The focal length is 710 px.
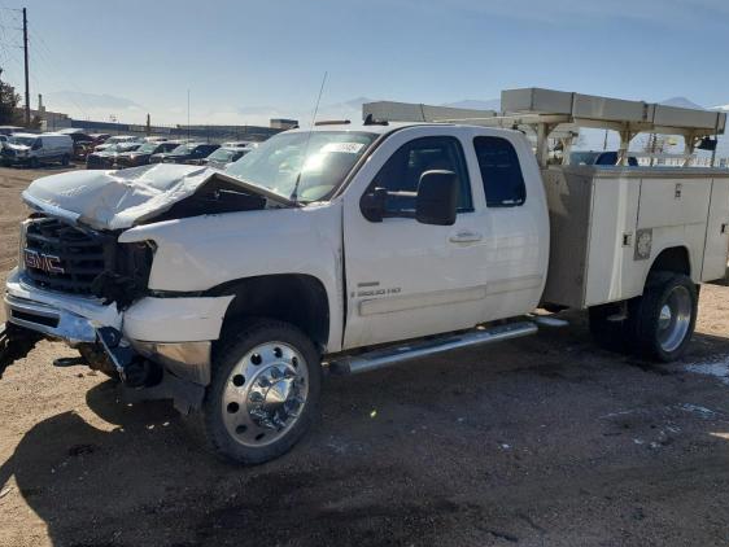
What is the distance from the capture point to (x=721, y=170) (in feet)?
22.9

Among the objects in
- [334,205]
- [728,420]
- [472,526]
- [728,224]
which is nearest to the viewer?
[472,526]

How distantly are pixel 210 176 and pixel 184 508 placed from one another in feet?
5.98

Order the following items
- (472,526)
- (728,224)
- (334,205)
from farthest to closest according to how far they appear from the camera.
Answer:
(728,224), (334,205), (472,526)

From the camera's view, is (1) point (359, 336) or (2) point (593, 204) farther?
(2) point (593, 204)

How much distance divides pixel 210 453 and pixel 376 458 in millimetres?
1034

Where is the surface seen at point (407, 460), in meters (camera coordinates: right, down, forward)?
(0.27, 1.17, 4.47)

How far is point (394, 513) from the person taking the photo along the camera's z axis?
381 centimetres

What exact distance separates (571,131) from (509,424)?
2973 millimetres

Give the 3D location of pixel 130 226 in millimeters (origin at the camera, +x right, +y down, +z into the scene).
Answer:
(-1255, -254, 3804)

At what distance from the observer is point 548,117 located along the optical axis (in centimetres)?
604

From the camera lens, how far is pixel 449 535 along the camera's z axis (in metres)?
3.60

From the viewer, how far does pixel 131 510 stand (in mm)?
3768

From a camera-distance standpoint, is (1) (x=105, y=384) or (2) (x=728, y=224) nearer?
(1) (x=105, y=384)

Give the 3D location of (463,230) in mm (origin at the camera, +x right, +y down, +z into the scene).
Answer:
(702, -308, 5071)

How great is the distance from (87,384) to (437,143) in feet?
10.7

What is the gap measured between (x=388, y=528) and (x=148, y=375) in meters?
1.55

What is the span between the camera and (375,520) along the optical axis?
3740 millimetres

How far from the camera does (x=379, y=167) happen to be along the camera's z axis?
15.4ft

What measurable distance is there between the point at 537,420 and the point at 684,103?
887 cm

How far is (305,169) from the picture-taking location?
494 centimetres

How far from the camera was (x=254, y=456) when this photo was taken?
423 cm
